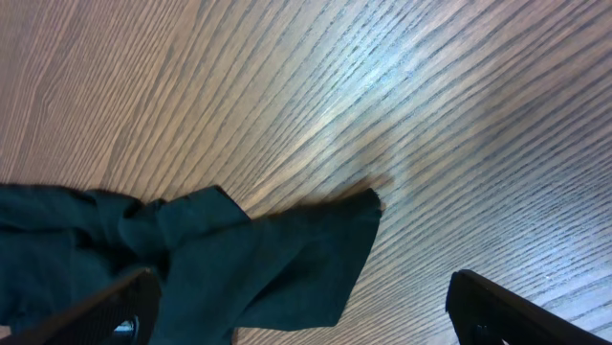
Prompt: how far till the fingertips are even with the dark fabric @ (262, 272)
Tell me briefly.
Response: The approach-axis offset between the TCP and the dark fabric @ (262, 272) is 10.5 centimeters.

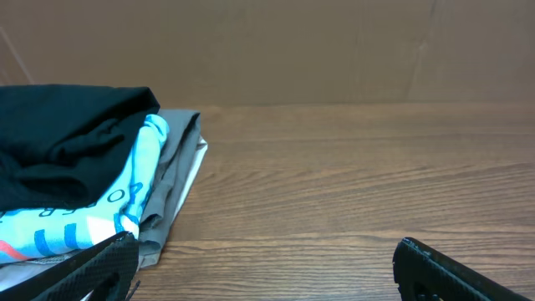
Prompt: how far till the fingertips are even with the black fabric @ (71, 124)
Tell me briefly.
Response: The approach-axis offset between the TCP and the black fabric @ (71, 124) is 18.3 centimeters.

